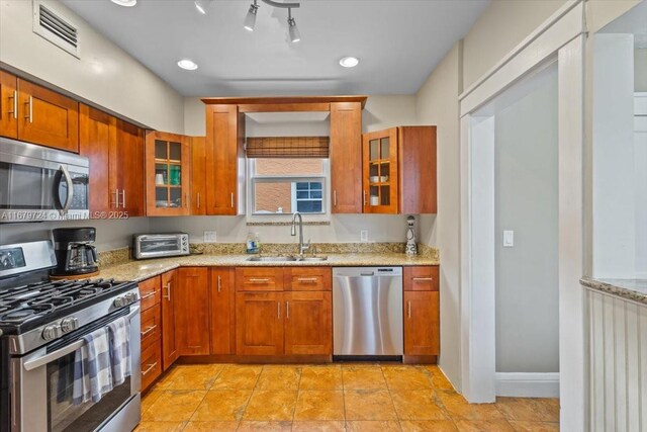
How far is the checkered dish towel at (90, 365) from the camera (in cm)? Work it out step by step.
Opposite edges: (94, 331), (94, 402)
Real size: about 36.6 cm
Size in pixels = 402 - 331 = 71 px
Focal length: about 320 px
Depth = focal length * real size / size in pixels = 320 * 36.6 / 71 = 165.0 cm
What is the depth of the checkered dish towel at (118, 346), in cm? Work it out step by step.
Opposite edges: (118, 318), (122, 383)
Real size: about 37.2 cm
Size in pixels = sqrt((122 - 118)^2 + (383 - 318)^2) = 65 px
Depth = focal length * real size / size in pixels = 320 * 37.2 / 65 = 183.1 cm
